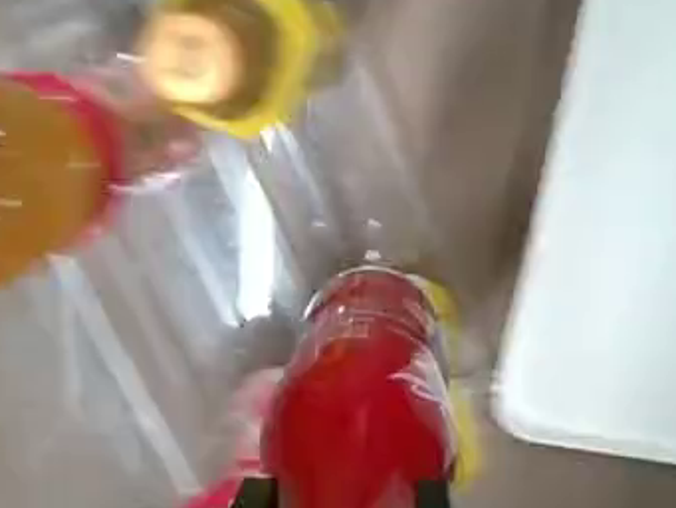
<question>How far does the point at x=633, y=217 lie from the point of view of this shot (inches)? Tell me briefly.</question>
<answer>19.1 inches.</answer>
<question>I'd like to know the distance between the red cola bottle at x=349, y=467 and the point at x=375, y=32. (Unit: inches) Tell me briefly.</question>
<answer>Just about 14.4 inches.</answer>
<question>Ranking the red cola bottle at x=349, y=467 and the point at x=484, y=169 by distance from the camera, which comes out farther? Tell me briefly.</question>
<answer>The farther one is the point at x=484, y=169.</answer>
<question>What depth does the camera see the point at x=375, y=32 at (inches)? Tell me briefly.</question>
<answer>18.5 inches from the camera.</answer>
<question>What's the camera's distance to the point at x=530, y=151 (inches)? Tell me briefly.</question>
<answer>Looks like 18.9 inches.</answer>
